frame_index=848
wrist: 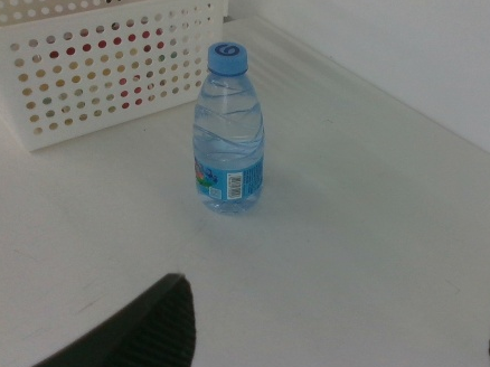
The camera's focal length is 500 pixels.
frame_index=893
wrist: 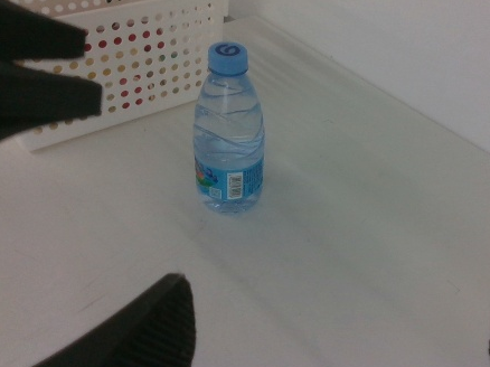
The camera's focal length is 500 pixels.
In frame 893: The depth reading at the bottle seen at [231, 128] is 42.9 centimeters.
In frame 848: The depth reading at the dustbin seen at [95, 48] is 49.9 centimeters.
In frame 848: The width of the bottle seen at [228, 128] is 6.0 centimeters.
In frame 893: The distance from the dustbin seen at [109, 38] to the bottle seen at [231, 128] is 18.0 centimeters.
